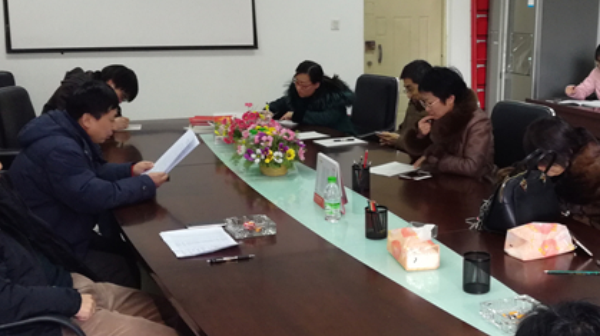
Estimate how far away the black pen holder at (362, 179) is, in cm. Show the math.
Edge pixels: (359, 161), (359, 193)
Actual size ≈ 14.2 cm
Size in the image = 193 - 161 = 32 px
Focal length ≈ 780 px
Depth = focal length · actual size / size in the image = 780 · 14.2 / 32 = 346.1 cm
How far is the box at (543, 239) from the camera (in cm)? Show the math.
Edge pixels: (504, 250), (572, 236)
Actual size ≈ 24.1 cm
Size in the image = √((572 - 504)² + (250 - 236)²) = 69 px
Depth = focal length · actual size / size in the image = 780 · 24.1 / 69 = 272.4 cm
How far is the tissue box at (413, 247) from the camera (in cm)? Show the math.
Edge pixels: (386, 247), (439, 247)
Actual size ≈ 17.6 cm
Size in the image = 439 - 386 = 53 px
Depth = focal length · actual size / size in the image = 780 · 17.6 / 53 = 259.0 cm
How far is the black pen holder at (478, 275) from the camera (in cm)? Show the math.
Edge pixels: (476, 250), (476, 294)
Actual size ≈ 12.6 cm
Size in the image = 294 - 250 = 44 px
Depth = focal length · actual size / size in the image = 780 · 12.6 / 44 = 223.4 cm
